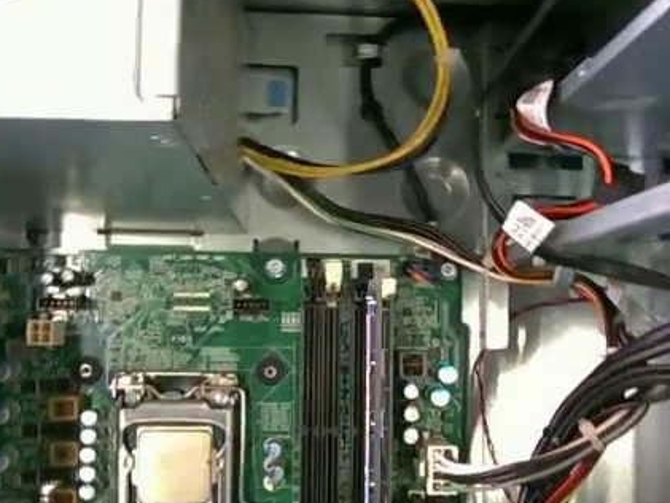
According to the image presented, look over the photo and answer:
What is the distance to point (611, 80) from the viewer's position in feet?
0.652

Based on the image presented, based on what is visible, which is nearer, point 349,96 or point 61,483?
point 61,483

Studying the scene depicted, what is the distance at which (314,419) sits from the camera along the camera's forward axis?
252mm

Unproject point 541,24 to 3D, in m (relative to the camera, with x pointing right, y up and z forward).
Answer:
(0.076, 0.083, 0.239)

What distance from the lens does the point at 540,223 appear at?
0.191 metres

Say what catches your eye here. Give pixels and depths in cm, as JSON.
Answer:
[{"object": "slot rails", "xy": [325, 393], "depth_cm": 25.4}]

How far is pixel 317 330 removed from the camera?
25.7 cm

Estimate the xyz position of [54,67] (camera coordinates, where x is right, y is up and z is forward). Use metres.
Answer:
(-0.054, 0.035, 0.125)

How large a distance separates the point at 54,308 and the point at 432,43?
199mm

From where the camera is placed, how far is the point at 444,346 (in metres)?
0.263

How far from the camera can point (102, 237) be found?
10.51 inches

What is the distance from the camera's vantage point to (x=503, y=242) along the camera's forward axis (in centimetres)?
24.4

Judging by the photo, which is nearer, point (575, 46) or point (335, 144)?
point (575, 46)

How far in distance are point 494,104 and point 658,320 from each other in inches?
4.60

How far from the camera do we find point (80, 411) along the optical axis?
24.7 centimetres

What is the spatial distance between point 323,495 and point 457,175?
0.490 ft

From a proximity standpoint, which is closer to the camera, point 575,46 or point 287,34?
point 575,46

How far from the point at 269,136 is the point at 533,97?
11.5cm
